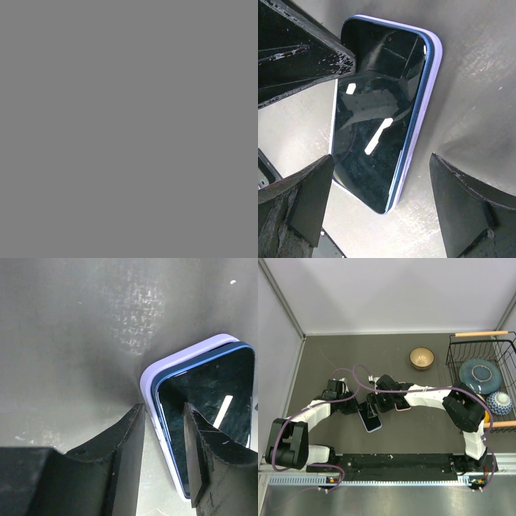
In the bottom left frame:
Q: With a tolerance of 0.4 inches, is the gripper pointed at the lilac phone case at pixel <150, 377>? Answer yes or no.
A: no
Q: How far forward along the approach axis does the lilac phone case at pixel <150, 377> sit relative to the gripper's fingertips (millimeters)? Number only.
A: 8
